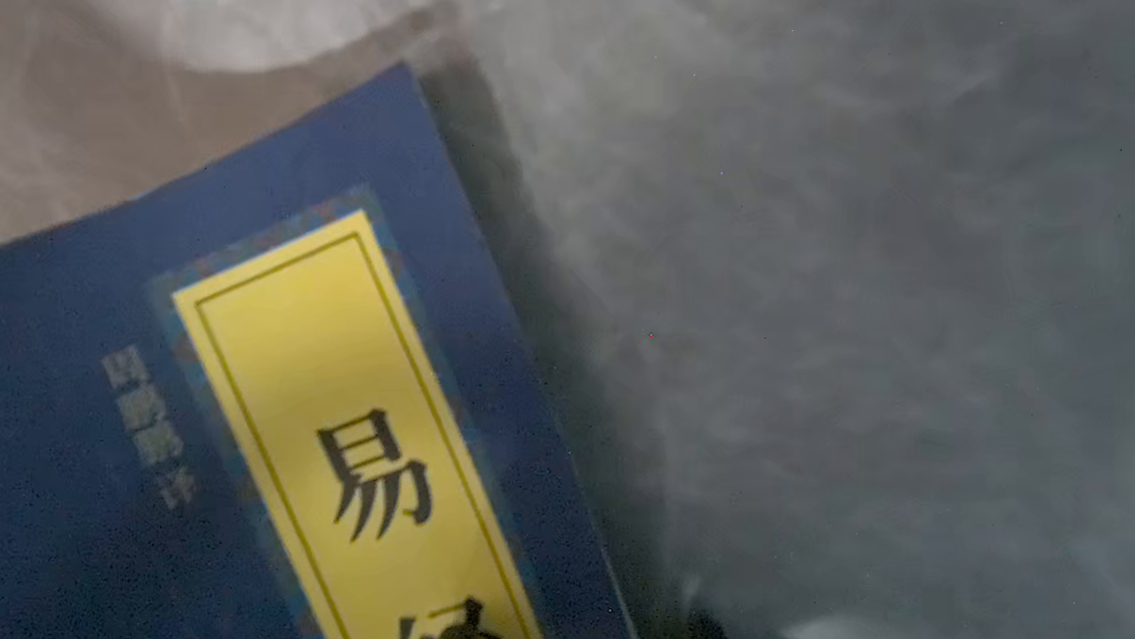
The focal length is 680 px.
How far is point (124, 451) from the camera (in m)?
0.087
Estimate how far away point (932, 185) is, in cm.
6.4
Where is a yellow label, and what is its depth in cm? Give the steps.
Pixel: (304, 335)
Edges: (307, 601), (495, 518)
Size in the image = sqrt((495 - 307)**2 + (601 - 518)**2) = 206 px
True size ~ 2.8 cm
Depth = focal length * true size / size in the image = 680 * 2.8 / 206 = 9.2 cm
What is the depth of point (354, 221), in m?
0.084
